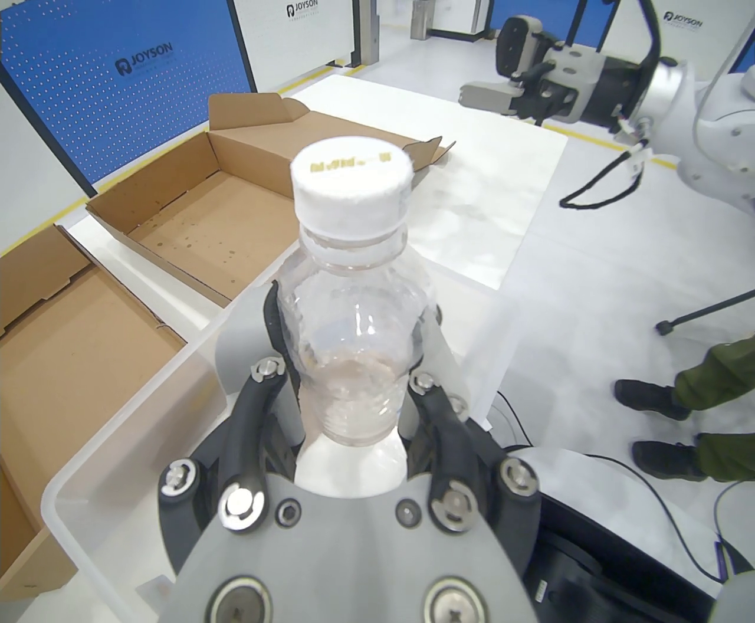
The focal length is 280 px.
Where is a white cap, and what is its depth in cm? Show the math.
Location: (352, 184)
Edge pixels: (293, 189), (410, 189)
Size in pixels = 410 - 293 = 117 px
Real size ≈ 3.0 cm
Distance from the camera = focal length × real size / size in pixels = 280 × 3.0 / 117 = 7.2 cm
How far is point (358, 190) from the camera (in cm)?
6.7
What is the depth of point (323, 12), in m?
2.457
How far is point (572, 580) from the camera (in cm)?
51.6
